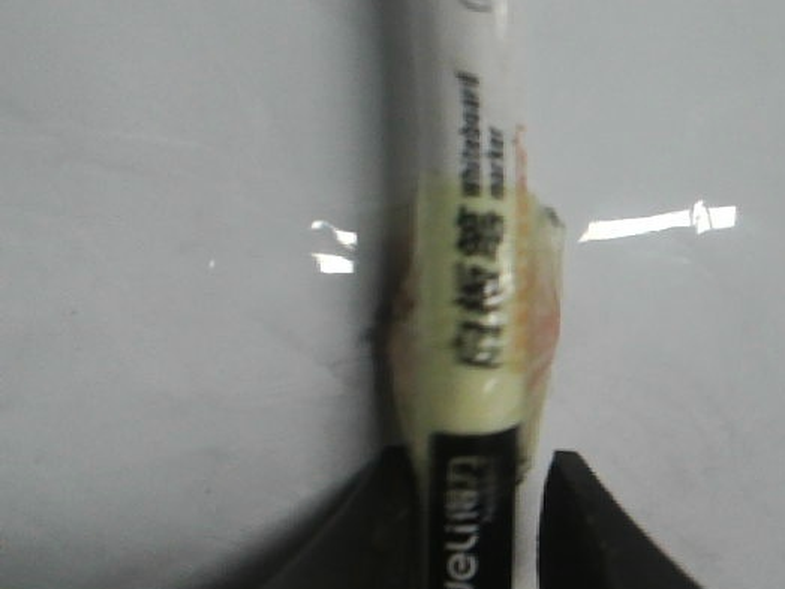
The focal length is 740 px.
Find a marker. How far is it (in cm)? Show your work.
Position in the image: (465, 399)
Edge pixels: (399, 323), (528, 323)
Span in the image = 528 - 399 = 129 px
True span ≈ 1.8 cm
Depth = focal length × true span / span in the image = 740 × 1.8 / 129 = 10.3 cm
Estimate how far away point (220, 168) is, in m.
0.11
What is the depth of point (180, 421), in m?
0.11
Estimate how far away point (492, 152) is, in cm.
9.9
